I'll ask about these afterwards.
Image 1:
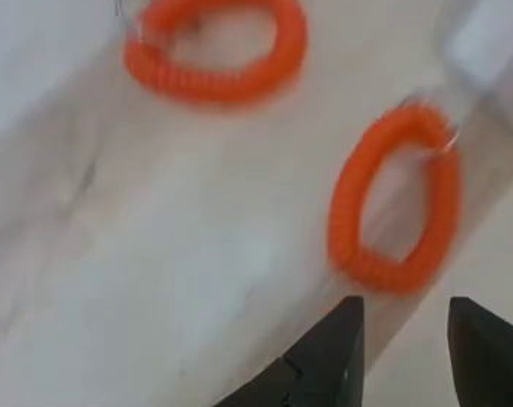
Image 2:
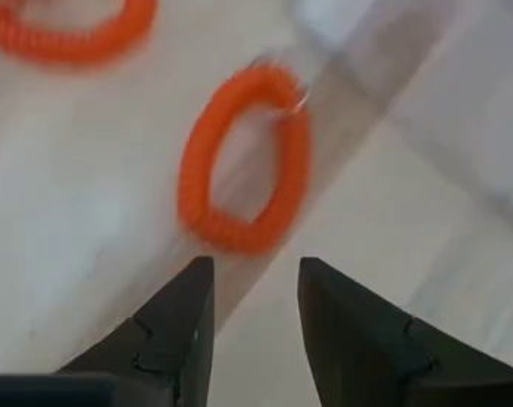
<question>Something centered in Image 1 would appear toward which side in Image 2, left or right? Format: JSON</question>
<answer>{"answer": "left"}</answer>
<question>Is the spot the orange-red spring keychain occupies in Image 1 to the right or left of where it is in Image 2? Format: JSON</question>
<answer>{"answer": "right"}</answer>
